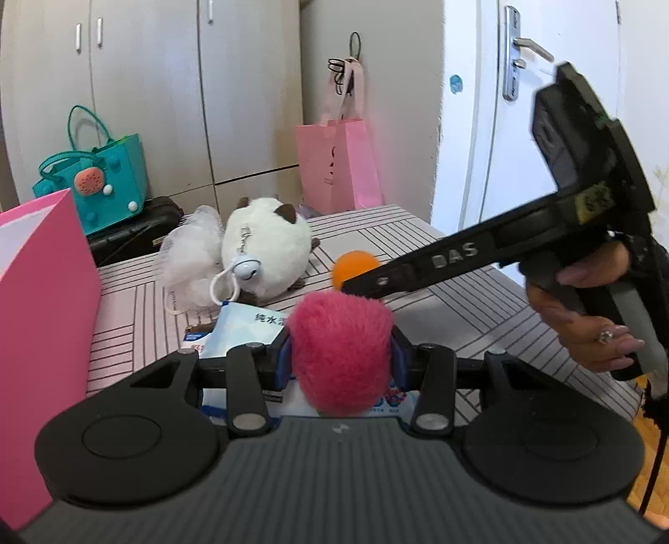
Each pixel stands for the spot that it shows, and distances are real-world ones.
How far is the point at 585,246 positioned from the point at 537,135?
8.0 centimetres

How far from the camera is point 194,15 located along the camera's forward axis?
662mm

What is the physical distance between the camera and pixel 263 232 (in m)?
0.230

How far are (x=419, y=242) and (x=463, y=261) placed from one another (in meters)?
0.225

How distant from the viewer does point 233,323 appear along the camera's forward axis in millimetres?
174

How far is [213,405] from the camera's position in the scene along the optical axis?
0.129m

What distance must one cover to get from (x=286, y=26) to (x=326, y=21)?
0.525 ft

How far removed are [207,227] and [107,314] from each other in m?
0.132

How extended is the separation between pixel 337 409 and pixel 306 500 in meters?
0.087

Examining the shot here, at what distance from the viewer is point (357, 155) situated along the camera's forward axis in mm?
689

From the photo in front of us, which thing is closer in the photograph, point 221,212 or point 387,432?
point 387,432

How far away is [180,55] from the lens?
0.711 metres

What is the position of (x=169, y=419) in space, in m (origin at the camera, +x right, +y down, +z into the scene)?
(-0.037, 0.036, 0.055)

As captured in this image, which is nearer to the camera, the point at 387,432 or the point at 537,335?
the point at 387,432

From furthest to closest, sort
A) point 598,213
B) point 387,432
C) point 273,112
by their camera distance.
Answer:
point 273,112, point 598,213, point 387,432

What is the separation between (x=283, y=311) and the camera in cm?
24.8

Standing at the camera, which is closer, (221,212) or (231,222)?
(231,222)

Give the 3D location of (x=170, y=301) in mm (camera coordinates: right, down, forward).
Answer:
(-151, 39, 251)

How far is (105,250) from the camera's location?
0.657 metres

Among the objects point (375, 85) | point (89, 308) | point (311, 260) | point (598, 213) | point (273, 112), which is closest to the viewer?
point (598, 213)

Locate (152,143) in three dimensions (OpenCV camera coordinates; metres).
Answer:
(-0.577, -0.358, 0.798)

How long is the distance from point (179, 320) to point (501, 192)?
2.313 ft

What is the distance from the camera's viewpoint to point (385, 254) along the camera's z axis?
0.325m
